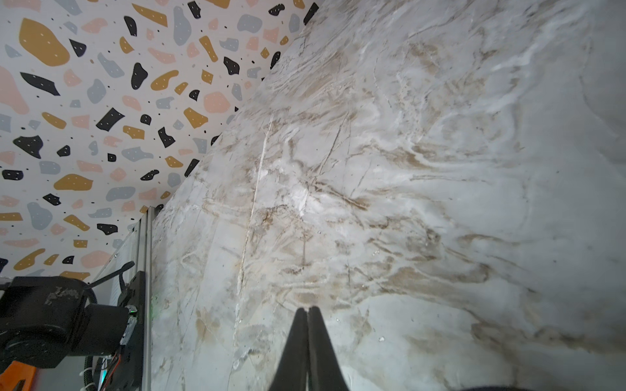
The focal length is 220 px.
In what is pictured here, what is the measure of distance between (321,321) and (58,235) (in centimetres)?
74.2

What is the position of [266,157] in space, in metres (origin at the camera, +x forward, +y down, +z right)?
(0.360, -0.054, -0.067)

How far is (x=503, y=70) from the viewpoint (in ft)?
0.641

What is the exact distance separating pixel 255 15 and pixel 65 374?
80.5 centimetres

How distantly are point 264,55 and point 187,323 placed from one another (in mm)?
576

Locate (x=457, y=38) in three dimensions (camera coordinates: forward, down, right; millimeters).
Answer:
(242, -160, 165)

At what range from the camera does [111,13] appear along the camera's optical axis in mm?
417

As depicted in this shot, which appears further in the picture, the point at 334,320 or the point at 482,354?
the point at 334,320

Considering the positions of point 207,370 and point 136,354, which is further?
point 136,354

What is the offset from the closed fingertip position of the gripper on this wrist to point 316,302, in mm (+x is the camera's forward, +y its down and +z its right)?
(104, 42, 9)

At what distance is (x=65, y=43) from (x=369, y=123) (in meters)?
0.569

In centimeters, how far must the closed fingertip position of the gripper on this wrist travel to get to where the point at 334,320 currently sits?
10.4

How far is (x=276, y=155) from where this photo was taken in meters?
0.346

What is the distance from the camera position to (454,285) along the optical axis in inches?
5.83

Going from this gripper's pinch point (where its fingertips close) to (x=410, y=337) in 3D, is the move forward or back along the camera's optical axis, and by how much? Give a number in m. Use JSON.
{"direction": "forward", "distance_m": 0.055}

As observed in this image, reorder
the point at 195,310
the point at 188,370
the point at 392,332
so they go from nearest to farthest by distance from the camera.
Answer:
the point at 392,332, the point at 188,370, the point at 195,310

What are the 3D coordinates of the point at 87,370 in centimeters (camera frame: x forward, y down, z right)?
(36.6, 27.7, -36.8)

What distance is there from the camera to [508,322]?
12.7cm

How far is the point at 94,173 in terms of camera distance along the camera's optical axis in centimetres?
50.4

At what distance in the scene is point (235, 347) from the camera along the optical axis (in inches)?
8.99

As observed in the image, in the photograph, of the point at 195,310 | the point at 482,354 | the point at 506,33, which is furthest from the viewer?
the point at 195,310

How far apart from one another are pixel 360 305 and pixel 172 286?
1.037 feet

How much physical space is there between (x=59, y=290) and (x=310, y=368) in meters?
0.406

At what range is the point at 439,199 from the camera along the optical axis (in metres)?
0.178

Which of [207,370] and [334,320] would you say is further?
[207,370]

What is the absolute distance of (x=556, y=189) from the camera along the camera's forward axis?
0.140 meters

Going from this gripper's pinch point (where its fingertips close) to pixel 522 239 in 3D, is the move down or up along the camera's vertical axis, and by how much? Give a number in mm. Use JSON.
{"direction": "up", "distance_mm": 23}
